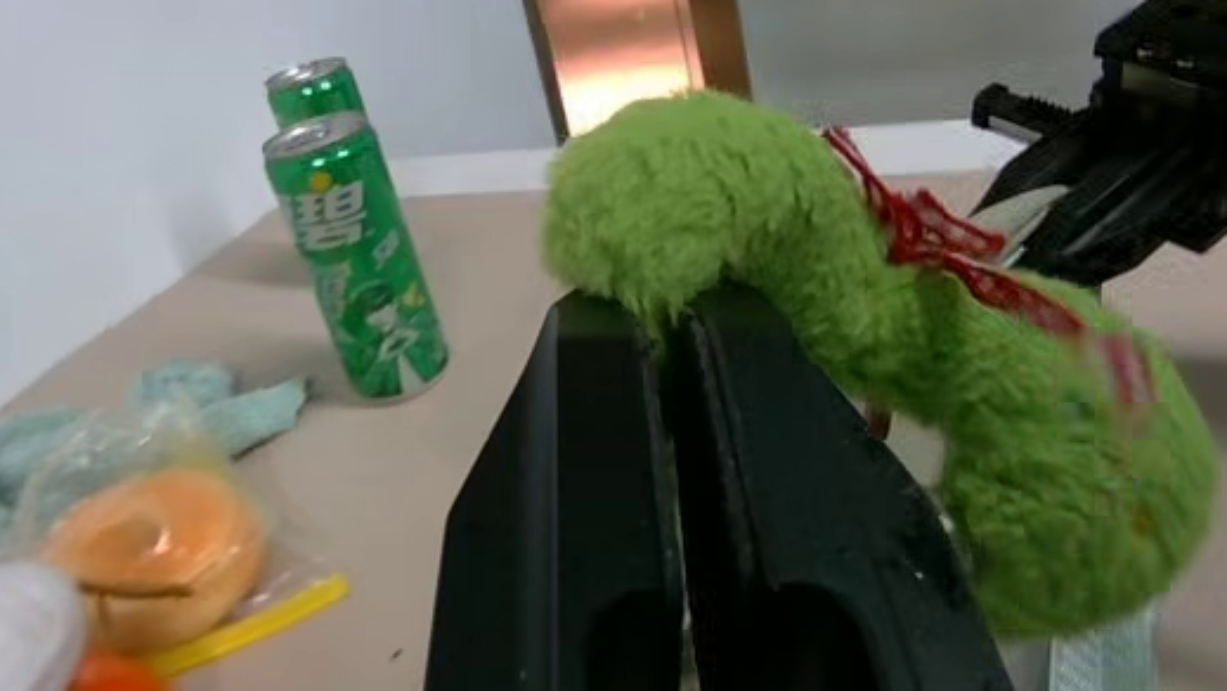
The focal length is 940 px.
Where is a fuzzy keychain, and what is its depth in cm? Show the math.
Location: (849, 306)
Endpoints: (612, 114), (1181, 573)
Apparent size = √((1181 − 612)² + (573 − 114)²) = 731 px
Physical size ≈ 7.8 cm
Distance from the camera = focal length × physical size ÷ apparent size = 940 × 7.8 ÷ 731 = 10.0 cm
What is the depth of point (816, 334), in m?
0.104
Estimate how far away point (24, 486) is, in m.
0.391
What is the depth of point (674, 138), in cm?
9.5
